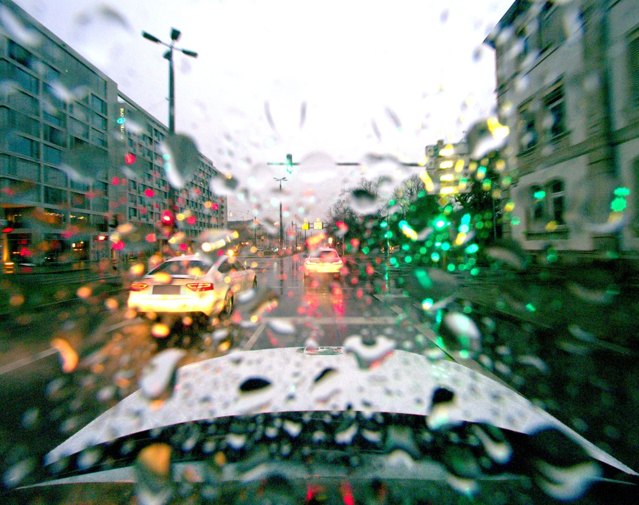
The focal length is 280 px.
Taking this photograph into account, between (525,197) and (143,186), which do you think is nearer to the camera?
(525,197)

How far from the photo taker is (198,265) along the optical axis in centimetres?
532

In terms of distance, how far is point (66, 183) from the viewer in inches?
1724

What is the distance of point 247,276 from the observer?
7.86 meters

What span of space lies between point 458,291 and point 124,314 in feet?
29.8

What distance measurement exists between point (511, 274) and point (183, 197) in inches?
3214

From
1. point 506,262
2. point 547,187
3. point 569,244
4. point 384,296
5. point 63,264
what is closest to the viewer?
point 384,296

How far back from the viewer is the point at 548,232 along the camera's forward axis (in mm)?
11742

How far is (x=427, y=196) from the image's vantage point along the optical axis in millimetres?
12485

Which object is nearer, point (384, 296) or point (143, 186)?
point (384, 296)

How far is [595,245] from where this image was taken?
382 inches

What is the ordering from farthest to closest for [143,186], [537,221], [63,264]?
[143,186] → [63,264] → [537,221]

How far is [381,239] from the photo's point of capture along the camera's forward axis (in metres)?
59.2

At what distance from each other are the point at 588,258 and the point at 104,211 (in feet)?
215

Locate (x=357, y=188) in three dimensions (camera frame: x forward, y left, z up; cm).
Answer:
(6807, -925, 1562)

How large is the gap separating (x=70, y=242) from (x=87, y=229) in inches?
316

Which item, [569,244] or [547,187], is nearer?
[569,244]

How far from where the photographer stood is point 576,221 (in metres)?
10.5

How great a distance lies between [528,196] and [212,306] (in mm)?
14311

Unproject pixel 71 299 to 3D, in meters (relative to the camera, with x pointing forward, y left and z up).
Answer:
(7.96, 7.15, -1.31)

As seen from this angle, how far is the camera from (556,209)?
461 inches

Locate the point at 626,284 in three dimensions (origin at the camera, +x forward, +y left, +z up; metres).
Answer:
(8.65, -9.28, -0.94)

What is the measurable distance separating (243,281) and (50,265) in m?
44.6
